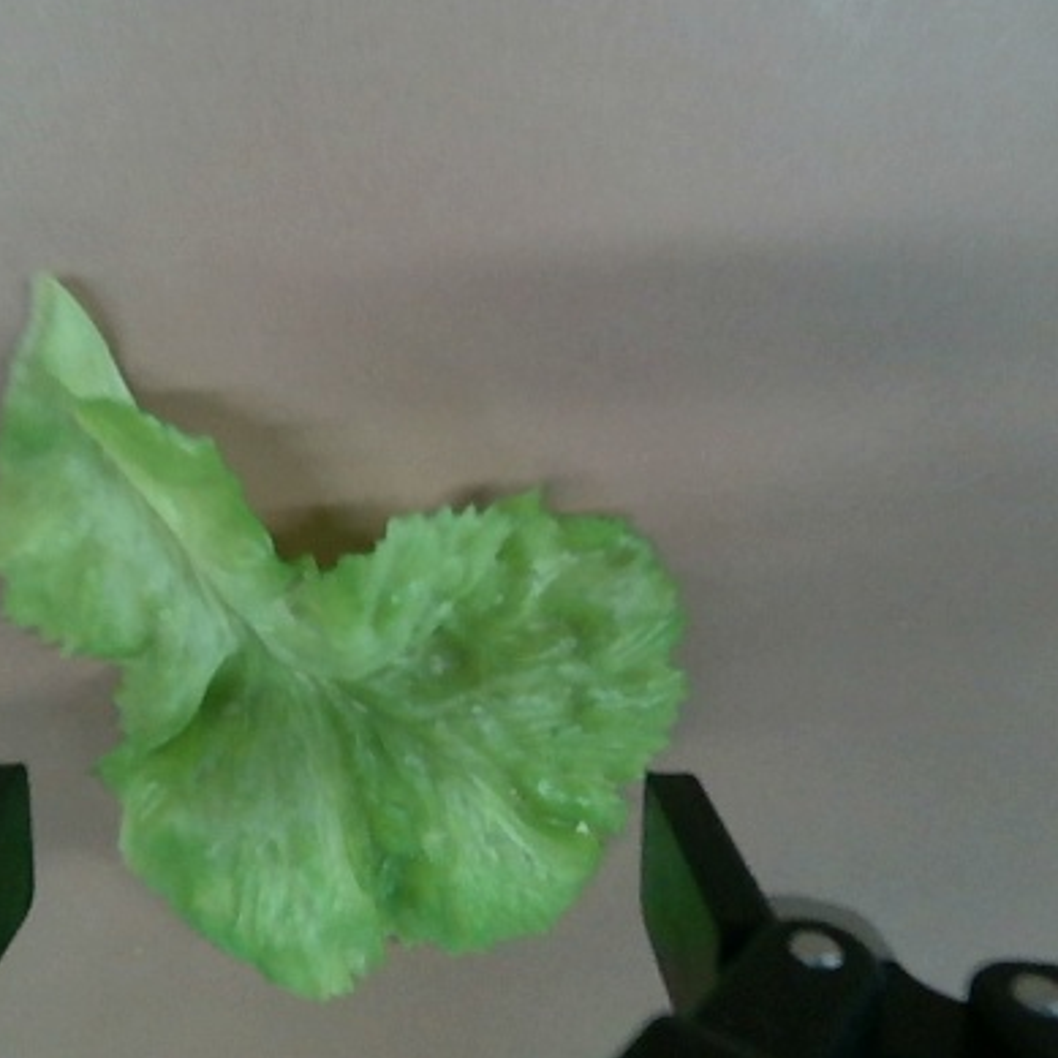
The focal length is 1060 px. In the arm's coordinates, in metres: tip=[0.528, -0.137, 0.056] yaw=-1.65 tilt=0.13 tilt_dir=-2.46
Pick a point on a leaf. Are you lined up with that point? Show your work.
Leaf: at (387, 746)
Where the gripper would land: (336, 663)
Error right in the picture: about 0.010 m
Error up in the picture: about -0.022 m
Picture right, in the arm's axes = (cos(yaw), sin(yaw)) = (cos(-1.65), sin(-1.65)) = (-0.079, -0.997)
Picture up, in the arm's axes = (-sin(yaw), cos(yaw)) = (0.997, -0.079)
Move = error right * picture right + error up * picture up = 0.010 * (-0.079, -0.997) + (-0.022) * (0.997, -0.079) = (-0.023, -0.008) m
Target = tip + move = (0.528, -0.137) + (-0.023, -0.008) = (0.505, -0.145) m
Distance to move = sqrt((-0.023)^2 + (-0.008)^2) = 0.024 m
Lined up (within 0.02 m)? 0.024 >= 0.02, so no
